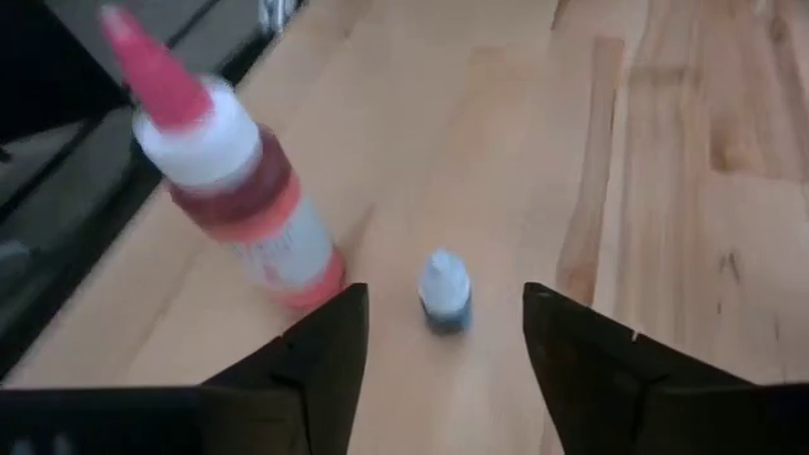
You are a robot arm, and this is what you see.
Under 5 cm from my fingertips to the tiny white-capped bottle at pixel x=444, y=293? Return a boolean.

true

